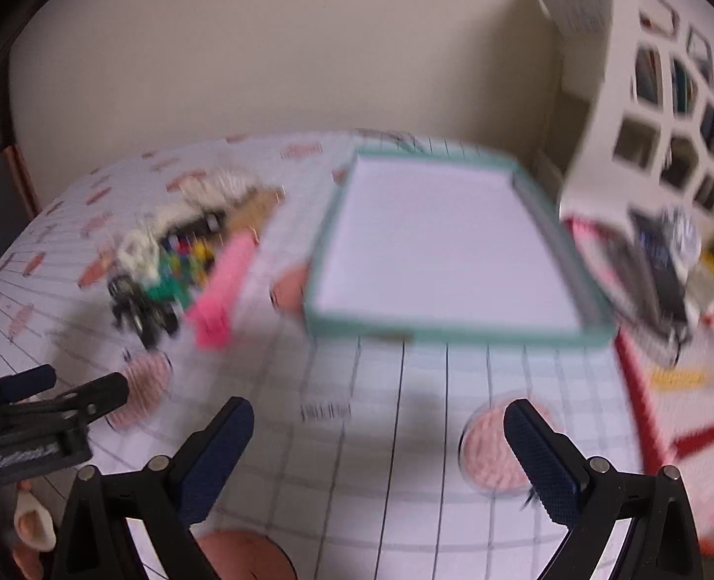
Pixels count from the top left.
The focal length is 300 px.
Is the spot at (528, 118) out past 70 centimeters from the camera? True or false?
false
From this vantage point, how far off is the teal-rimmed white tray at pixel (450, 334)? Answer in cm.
17.5 centimeters
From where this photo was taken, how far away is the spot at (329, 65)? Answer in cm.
49.5 centimeters
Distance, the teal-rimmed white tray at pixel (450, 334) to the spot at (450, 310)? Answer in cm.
4.5 centimeters
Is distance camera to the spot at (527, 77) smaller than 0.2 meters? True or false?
false
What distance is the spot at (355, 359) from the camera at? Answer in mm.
192 millimeters
